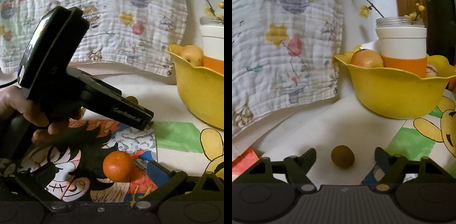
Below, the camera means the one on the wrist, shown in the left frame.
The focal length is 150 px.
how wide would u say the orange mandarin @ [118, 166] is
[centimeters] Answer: Around 3.3 centimeters across.
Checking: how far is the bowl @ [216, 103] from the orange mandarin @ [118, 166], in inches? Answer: Roughly 6.0 inches.
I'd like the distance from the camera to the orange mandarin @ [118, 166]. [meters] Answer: 0.140 meters from the camera.
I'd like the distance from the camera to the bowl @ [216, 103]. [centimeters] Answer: 14.4 centimeters from the camera.
